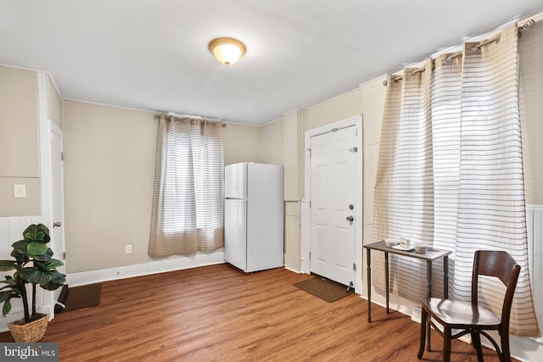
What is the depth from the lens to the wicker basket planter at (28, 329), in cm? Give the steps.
Opposite edges: (9, 331), (49, 318)
Physical size across the line of sight ≈ 34.0 cm
Size in the image = √((49 − 9)² + (331 − 318)²) = 42 px
Focal length ≈ 260 px
Distance from the camera = focal length × physical size / size in the image = 260 × 34.0 / 42 = 210.5 cm
